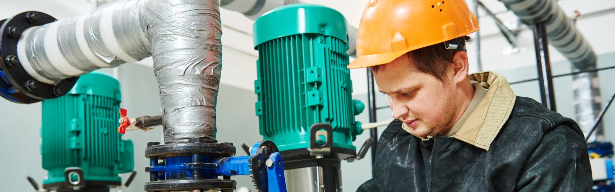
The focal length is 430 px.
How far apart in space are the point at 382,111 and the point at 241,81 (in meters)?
1.39

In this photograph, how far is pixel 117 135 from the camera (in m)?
2.21

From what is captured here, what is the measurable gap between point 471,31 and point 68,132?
6.09ft

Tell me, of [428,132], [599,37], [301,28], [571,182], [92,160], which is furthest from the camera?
[599,37]

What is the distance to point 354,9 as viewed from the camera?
3736 mm

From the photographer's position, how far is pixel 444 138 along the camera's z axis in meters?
1.05

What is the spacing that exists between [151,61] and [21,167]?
107 cm

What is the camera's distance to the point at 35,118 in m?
2.56

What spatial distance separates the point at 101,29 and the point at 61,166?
3.27ft

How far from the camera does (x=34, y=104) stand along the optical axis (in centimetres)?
256

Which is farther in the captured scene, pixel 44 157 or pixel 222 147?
pixel 44 157

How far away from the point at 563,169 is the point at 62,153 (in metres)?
2.03

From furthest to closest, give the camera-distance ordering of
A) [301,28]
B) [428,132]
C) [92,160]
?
1. [92,160]
2. [301,28]
3. [428,132]

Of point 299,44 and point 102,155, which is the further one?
point 102,155

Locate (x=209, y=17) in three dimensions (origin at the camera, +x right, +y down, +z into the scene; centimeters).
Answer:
(-27, -22, 119)

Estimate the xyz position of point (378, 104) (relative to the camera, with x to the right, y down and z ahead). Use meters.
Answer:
(0.71, 0.09, 4.32)

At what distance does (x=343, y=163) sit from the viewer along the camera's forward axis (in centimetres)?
438

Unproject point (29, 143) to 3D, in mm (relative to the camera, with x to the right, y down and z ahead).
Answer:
(-1610, 277, 2500)

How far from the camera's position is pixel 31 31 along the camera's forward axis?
1637 mm

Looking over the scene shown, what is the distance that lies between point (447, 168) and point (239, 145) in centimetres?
268

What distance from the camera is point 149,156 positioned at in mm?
1065

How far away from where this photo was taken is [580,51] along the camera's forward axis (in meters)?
3.37

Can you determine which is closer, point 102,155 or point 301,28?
point 301,28
